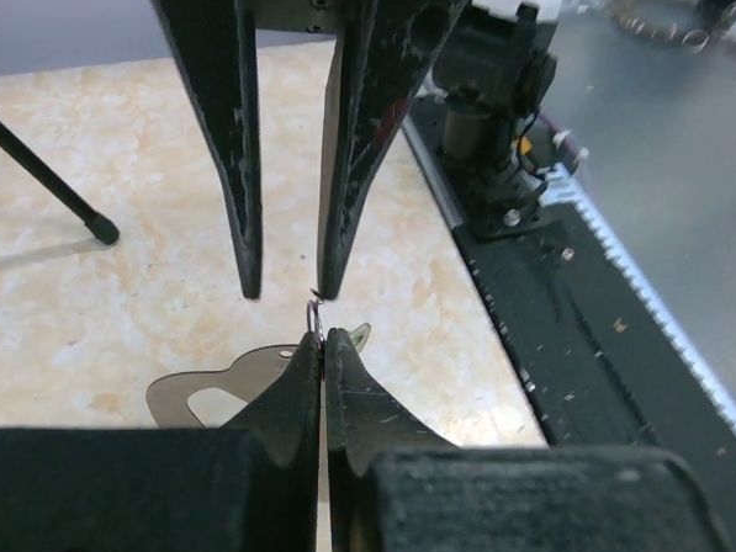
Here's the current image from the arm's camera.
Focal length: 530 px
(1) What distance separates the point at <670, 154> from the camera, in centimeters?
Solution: 53.3 centimeters
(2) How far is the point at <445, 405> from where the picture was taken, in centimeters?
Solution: 36.0 centimeters
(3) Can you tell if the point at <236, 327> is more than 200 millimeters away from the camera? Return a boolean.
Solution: True
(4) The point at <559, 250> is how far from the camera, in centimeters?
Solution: 44.4 centimeters
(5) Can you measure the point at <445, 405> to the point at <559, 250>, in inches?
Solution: 6.7 inches
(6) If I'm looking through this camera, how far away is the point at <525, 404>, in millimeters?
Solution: 366 millimeters
